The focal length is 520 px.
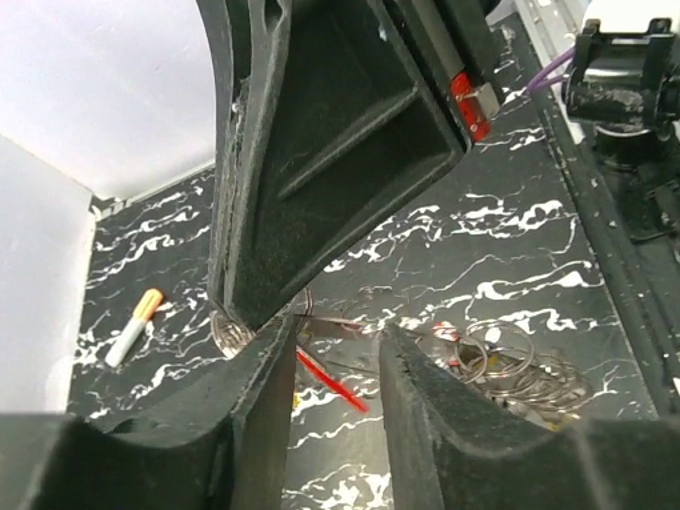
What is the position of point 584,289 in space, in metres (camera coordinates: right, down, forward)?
(0.218, 0.031, 0.465)

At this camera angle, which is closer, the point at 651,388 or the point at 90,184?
the point at 651,388

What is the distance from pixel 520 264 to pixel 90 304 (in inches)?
25.06

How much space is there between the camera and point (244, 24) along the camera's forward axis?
0.502 ft

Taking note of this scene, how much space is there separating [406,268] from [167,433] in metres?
0.506

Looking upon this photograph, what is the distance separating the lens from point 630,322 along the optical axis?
0.437 m

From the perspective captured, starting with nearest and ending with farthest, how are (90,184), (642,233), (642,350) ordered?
1. (642,350)
2. (642,233)
3. (90,184)

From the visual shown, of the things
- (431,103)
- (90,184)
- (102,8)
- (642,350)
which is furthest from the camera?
(90,184)

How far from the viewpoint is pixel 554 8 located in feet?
2.026

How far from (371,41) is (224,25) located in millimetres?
45

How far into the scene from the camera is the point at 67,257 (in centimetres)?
83.8

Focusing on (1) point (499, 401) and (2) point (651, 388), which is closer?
(2) point (651, 388)

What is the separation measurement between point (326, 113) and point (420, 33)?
0.033m

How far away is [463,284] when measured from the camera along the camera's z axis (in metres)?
0.522

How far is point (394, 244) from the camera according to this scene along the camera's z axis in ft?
1.909

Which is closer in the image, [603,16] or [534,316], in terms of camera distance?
[603,16]

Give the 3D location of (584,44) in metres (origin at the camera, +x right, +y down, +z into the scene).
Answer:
(0.184, -0.158, 0.392)

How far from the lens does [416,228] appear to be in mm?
577

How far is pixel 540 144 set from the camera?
550 millimetres

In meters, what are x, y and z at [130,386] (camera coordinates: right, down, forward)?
(-0.276, 0.174, 0.682)

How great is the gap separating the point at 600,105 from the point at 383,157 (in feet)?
1.053

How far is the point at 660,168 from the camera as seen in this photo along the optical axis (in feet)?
1.532

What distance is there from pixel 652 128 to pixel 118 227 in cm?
75.6
